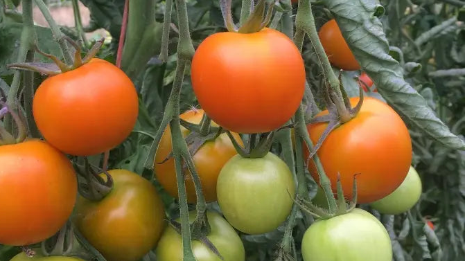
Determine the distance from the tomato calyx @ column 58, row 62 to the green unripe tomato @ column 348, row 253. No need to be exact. 18 cm
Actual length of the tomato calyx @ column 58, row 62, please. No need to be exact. 5 cm
